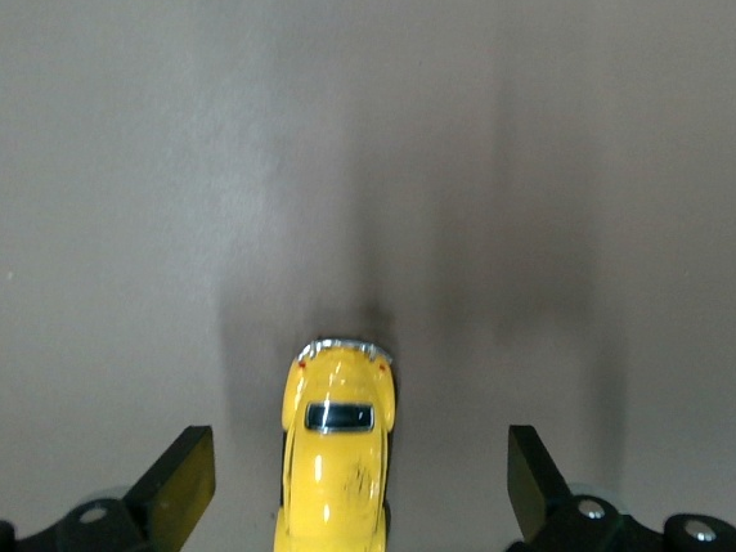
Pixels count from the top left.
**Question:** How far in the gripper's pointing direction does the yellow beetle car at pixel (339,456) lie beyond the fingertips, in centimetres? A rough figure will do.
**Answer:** 2 cm

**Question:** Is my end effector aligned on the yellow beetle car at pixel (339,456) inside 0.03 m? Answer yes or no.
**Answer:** Yes

